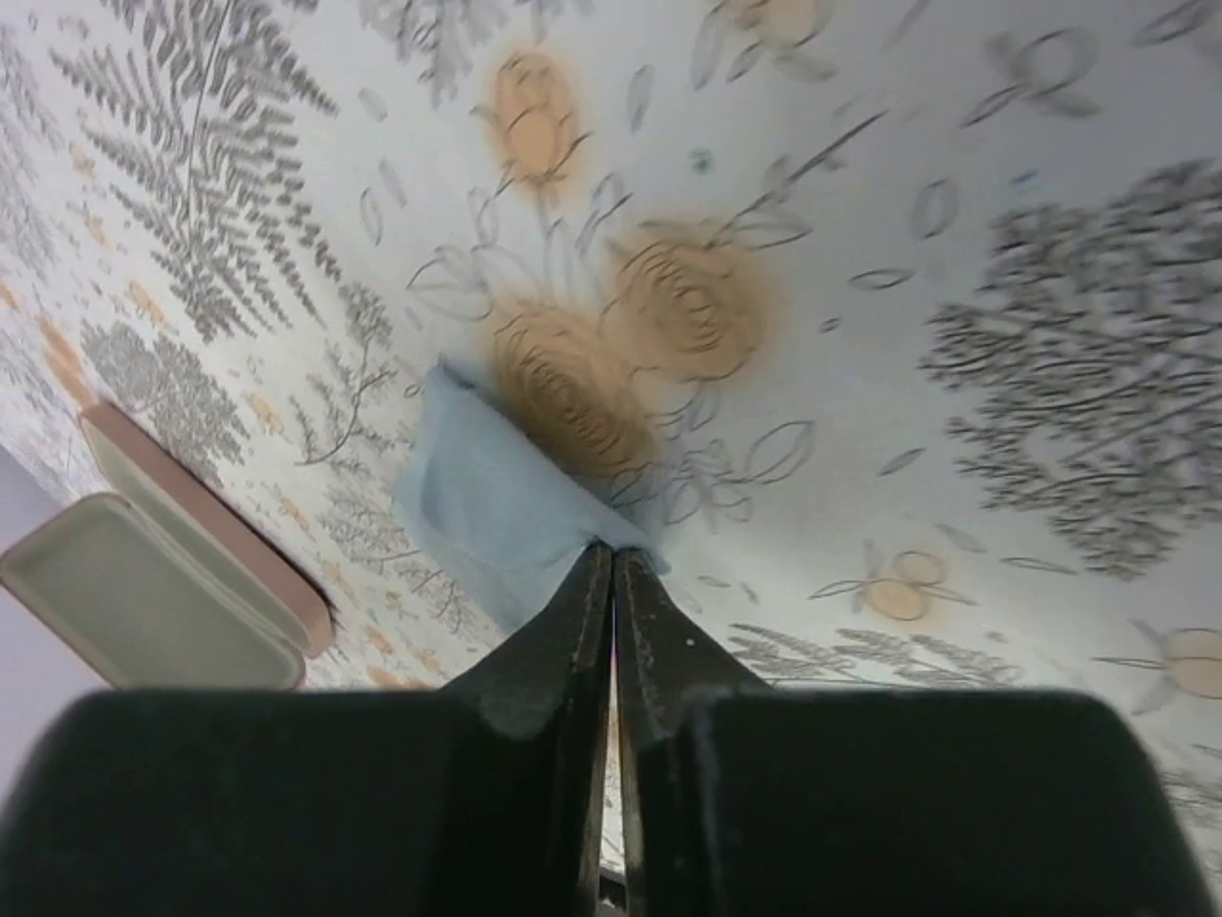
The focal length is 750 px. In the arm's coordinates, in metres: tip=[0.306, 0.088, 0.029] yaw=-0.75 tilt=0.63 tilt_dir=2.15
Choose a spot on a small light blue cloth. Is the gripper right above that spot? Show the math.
Small light blue cloth: at (485, 505)
Spot straight below the gripper: (668, 501)
Error right in the picture ≈ -0.058 m
Error up in the picture ≈ -0.033 m
Picture right, in the arm's axes = (cos(yaw), sin(yaw)) = (cos(-0.75), sin(-0.75)) = (0.732, -0.682)
Picture up, in the arm's axes = (-sin(yaw), cos(yaw)) = (0.682, 0.732)
Move = error right × picture right + error up × picture up = -0.058 × (0.732, -0.682) + (-0.033) × (0.682, 0.732) = (-0.065, 0.015) m
Goal = tip + move = (0.306, 0.088) + (-0.065, 0.015) = (0.241, 0.103) m
Length of the move = √((-0.065)² + 0.015²) = 0.067 m
Lined up (within 0.02 m)? 0.067 ≥ 0.02, so no
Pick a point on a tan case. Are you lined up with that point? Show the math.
Tan case: at (159, 587)
Spot straight below the gripper: (668, 501)
Error right in the picture ≈ -0.297 m
Error up in the picture ≈ -0.201 m
Picture right, in the arm's axes = (cos(yaw), sin(yaw)) = (cos(-0.75), sin(-0.75)) = (0.732, -0.682)
Picture up, in the arm's axes = (-sin(yaw), cos(yaw)) = (0.682, 0.732)
Move = error right × picture right + error up × picture up = -0.297 × (0.732, -0.682) + (-0.201) × (0.682, 0.732) = (-0.354, 0.055) m
Goal = tip + move = (0.306, 0.088) + (-0.354, 0.055) = (-0.048, 0.143) m
Length of the move = √((-0.354)² + 0.055²) = 0.358 m
Lined up (within 0.02 m)? 0.358 ≥ 0.02, so no
